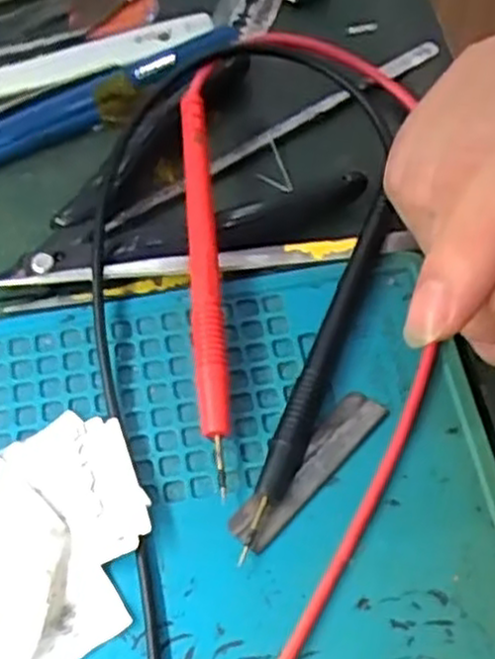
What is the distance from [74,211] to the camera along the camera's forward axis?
0.851ft

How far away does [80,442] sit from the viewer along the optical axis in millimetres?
217

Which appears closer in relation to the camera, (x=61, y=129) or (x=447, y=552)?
(x=447, y=552)

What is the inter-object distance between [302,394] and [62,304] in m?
0.085

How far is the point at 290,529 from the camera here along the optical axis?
20.5 centimetres

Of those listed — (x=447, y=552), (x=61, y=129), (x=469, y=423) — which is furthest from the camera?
(x=61, y=129)

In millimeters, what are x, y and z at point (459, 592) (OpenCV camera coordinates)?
(57, 70, 196)

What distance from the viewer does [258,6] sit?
32.2cm

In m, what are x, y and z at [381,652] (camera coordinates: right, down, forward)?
(0.035, 0.084, 0.187)

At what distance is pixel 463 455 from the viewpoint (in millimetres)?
217

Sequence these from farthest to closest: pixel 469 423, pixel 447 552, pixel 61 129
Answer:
pixel 61 129 > pixel 469 423 > pixel 447 552

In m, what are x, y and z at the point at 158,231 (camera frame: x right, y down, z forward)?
(-0.029, -0.030, 0.256)

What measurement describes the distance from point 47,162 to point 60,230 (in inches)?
1.37

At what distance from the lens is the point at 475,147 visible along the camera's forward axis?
187 millimetres

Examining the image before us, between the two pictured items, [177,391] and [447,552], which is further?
[177,391]

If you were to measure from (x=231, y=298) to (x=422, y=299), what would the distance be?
0.273 feet

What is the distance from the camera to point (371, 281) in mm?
248

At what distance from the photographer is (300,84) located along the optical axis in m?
0.282

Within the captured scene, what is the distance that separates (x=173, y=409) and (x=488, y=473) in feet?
0.305

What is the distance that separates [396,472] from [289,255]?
7.9 cm

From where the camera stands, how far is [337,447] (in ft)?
0.714

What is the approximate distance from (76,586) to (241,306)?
101mm

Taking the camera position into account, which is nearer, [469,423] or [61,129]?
[469,423]
